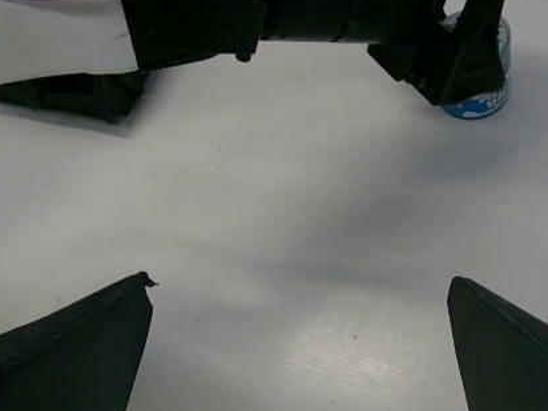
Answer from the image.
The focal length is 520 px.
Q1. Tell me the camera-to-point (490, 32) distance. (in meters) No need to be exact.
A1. approx. 0.35 m

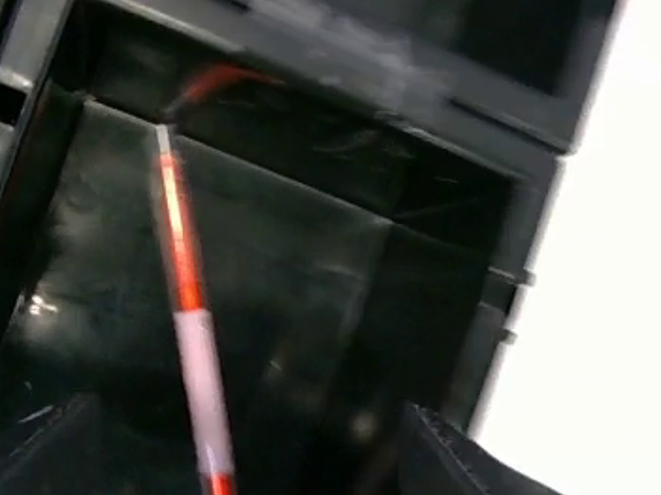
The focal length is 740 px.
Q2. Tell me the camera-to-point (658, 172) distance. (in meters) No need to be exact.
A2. approx. 0.28 m

